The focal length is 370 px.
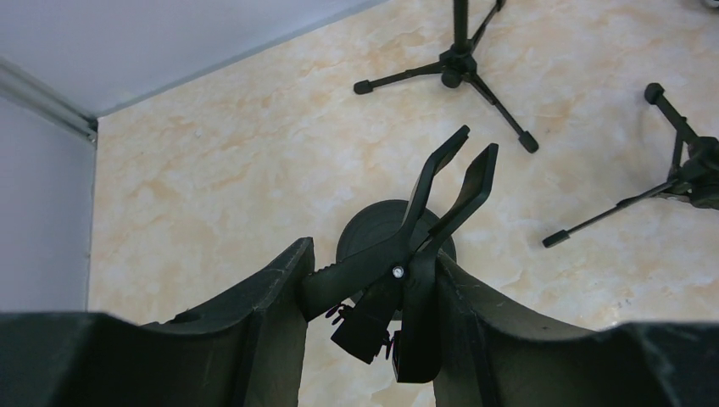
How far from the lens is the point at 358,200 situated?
39.3cm

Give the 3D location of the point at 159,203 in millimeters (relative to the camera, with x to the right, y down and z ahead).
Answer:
(-257, -1, 455)

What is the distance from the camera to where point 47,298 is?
432mm

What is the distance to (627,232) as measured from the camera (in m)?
0.321

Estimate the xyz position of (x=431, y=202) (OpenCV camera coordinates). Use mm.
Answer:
(68, -1, 373)

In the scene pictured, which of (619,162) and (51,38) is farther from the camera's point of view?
(51,38)

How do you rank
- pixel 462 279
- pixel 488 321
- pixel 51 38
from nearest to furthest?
pixel 488 321 < pixel 462 279 < pixel 51 38

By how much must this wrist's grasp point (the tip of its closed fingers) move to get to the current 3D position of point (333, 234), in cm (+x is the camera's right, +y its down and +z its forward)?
(-3.3, 1.3, 23.7)

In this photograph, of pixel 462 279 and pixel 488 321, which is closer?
pixel 488 321

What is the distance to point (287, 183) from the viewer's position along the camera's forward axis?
0.422m

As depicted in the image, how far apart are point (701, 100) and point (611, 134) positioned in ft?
0.286

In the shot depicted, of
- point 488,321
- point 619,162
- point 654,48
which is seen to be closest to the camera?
point 488,321

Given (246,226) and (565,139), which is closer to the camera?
(565,139)

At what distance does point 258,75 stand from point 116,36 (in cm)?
18.5

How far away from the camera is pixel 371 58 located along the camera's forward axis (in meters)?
0.461

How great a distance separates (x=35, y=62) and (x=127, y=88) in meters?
0.103

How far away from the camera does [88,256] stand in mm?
462

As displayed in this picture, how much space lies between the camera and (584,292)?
1.024 feet

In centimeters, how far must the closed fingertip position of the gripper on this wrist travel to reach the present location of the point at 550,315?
23.9

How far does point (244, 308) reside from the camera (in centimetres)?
8.1

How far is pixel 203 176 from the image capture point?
45.4cm

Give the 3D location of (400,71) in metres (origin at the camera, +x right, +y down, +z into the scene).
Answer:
(0.043, -0.160, 0.443)

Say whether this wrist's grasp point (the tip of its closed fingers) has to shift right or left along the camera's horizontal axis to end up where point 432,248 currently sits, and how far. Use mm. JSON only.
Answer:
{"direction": "right", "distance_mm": 22}

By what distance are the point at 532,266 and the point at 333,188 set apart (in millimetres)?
214

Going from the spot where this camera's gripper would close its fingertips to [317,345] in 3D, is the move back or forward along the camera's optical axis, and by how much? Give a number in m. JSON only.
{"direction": "forward", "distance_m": 0.199}

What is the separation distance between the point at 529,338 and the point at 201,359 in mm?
46

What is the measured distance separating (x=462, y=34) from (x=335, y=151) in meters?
0.180
